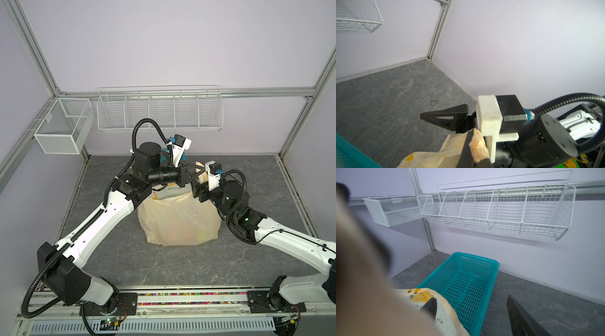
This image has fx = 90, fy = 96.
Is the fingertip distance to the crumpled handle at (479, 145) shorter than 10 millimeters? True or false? false
